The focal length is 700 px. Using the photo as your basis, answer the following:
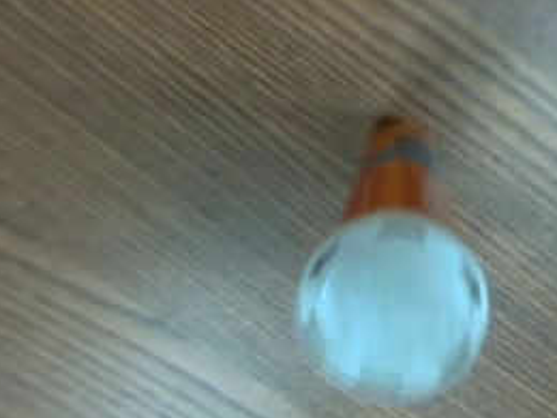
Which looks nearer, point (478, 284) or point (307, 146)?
point (478, 284)

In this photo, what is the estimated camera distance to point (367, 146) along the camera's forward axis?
0.247m

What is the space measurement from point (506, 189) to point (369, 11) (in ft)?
0.256

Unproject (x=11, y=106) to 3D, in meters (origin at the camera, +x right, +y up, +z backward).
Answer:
(-0.096, 0.037, -0.268)

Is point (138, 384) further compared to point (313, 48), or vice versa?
point (138, 384)

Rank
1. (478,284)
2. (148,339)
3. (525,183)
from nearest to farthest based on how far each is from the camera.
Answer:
(478,284) → (525,183) → (148,339)

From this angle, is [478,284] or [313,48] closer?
[478,284]

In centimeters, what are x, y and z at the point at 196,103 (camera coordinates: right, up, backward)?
(-2.8, 3.7, -25.5)

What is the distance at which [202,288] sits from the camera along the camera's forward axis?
0.897 feet

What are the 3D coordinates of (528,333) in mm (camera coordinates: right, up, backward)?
(95, -47, -254)

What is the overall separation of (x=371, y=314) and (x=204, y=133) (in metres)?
0.151

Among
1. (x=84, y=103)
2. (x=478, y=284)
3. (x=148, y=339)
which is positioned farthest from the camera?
(x=148, y=339)

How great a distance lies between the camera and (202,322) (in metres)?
0.277

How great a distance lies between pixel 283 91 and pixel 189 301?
90mm

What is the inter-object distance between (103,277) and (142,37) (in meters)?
0.093

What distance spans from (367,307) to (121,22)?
6.73 inches

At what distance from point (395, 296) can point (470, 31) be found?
0.143m

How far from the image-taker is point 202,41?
0.249m

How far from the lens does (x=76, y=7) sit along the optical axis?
0.254 m

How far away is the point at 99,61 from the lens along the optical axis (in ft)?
0.846

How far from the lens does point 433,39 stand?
0.234 meters

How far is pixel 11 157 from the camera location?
273 mm

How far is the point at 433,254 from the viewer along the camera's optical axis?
11.4cm
